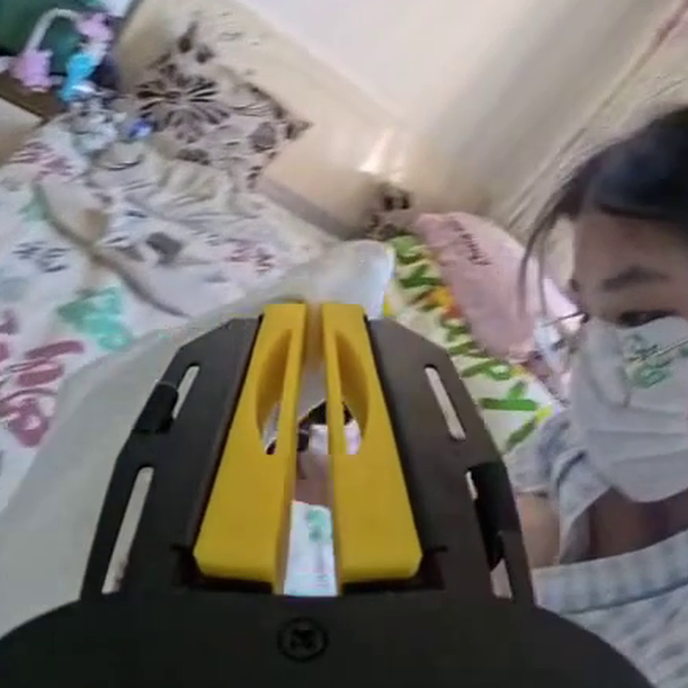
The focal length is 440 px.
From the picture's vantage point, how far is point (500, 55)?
2.011 meters

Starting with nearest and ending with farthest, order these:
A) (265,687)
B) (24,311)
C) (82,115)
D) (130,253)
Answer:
(265,687) < (24,311) < (130,253) < (82,115)

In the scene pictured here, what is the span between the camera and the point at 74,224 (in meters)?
0.889

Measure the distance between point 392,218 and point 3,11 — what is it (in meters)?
1.975

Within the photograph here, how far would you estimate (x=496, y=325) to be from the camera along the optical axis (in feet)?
5.154

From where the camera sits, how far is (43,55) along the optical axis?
1127 millimetres

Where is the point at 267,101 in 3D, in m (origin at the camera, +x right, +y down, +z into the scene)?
(-0.314, -1.006, 1.634)

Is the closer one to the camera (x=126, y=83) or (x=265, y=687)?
(x=265, y=687)

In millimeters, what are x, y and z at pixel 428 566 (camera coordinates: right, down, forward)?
(14, 36, 66)

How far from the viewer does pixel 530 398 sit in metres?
1.392

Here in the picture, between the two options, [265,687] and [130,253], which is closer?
[265,687]

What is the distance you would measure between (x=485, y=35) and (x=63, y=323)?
238.2 centimetres

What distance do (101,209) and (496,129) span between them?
7.355ft

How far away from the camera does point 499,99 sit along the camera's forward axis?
2.196m

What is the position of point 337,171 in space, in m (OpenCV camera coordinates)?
(-0.027, -0.898, 2.188)

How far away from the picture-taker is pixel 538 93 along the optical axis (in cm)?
220.1

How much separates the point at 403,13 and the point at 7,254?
2052mm

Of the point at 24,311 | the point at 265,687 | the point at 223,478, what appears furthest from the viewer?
the point at 24,311

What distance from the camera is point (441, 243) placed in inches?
73.38

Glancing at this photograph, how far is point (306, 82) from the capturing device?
1867 millimetres

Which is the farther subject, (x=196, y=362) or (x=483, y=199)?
(x=483, y=199)

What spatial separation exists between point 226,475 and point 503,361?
1.562m

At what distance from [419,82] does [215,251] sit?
1.550 metres
